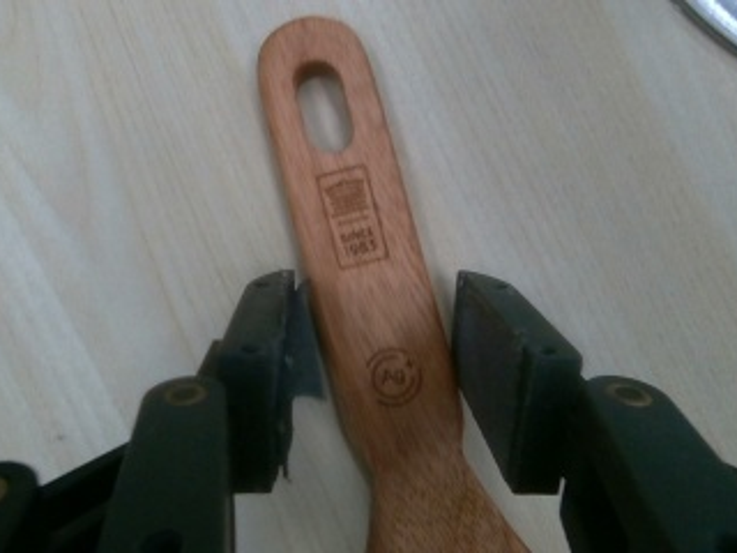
viewer distance to the spot at pixel (x=360, y=289) ... 0.106 m
the wooden utensil at (x=360, y=231) range from camera ... 0.109 m
